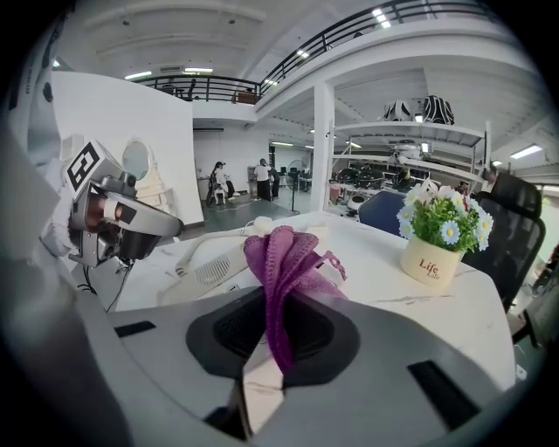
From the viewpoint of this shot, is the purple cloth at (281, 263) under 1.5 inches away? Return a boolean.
False
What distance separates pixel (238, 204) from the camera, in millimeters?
Maybe 3661 millimeters.
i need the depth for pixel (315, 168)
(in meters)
I'd estimate 2.001 meters.
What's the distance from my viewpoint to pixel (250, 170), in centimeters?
The depth is 489.5 centimeters.
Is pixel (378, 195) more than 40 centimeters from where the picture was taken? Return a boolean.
True
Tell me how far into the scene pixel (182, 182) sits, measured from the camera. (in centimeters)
The camera is 179.4 centimeters from pixel (182, 182).
